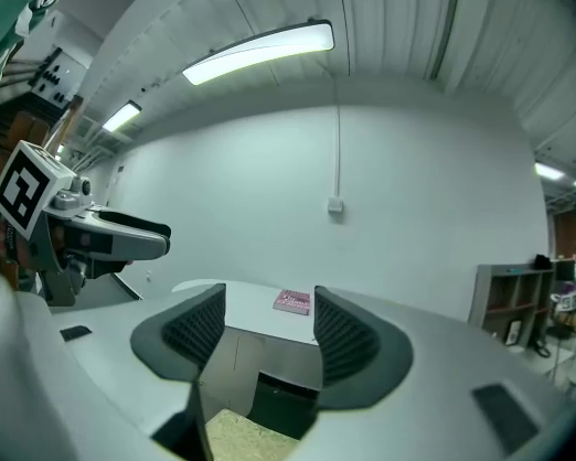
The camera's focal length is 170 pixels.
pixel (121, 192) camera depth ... 74.0 in
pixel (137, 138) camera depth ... 79.0 in
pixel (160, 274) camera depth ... 54.1 in
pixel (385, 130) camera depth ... 37.8 in
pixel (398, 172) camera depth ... 36.3 in
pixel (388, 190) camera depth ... 36.7 in
